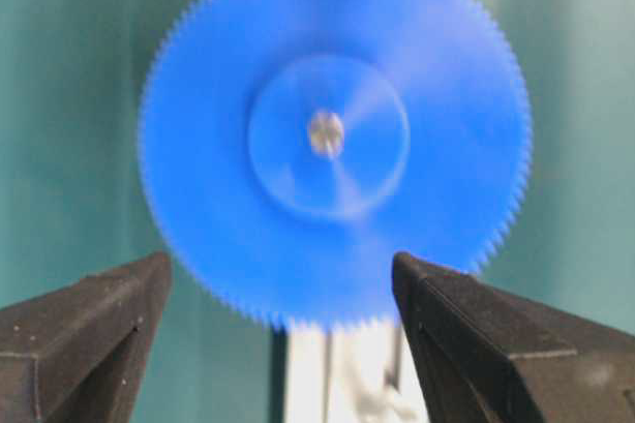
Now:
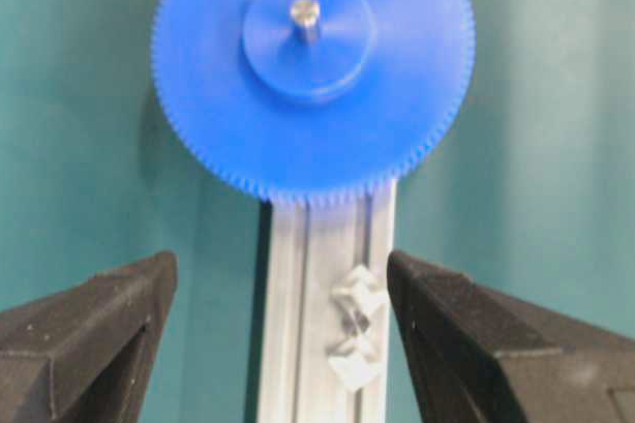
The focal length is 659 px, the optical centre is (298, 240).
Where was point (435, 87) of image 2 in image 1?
[486, 200]
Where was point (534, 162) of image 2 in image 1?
[591, 251]
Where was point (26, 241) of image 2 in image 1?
hidden
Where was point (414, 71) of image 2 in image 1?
[460, 180]
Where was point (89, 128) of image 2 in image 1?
[67, 206]
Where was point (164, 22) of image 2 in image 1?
[149, 111]
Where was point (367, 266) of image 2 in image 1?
[399, 390]
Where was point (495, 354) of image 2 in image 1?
on the gripper
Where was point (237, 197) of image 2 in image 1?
hidden
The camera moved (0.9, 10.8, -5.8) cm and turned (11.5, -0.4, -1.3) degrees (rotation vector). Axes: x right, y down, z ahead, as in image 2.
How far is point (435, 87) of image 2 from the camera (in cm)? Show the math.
Match in image 1: (486, 200)
Lens distortion: small
Corrected for the turn = (486, 200) rotated by (-11.5, 0.4, 1.3) degrees = (492, 337)
Parallax in y = 337 − 87 = 250 px
Pixels from centre = 337 − 240 = 97 px
Depth = (focal length × move down − pixels from centre × move ahead) ÷ parallax = (659 × 10.8 − 97 × (-5.8)) ÷ 250 = (7117.2 − (-562.6)) ÷ 250 = 7679.8 ÷ 250 = 30.7 cm
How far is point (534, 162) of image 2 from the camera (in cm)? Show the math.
Match in image 1: (591, 251)
Lens distortion: small
Corrected for the turn = (591, 251) rotated by (-11.5, 0.4, 1.3) degrees = (602, 393)
Parallax in y = 393 − 162 = 231 px
Pixels from centre = 393 − 240 = 153 px
Depth = (focal length × move down − pixels from centre × move ahead) ÷ parallax = (659 × 10.8 − 153 × (-5.8)) ÷ 231 = (7117.2 − (-887.4)) ÷ 231 = 8004.6 ÷ 231 = 34.7 cm
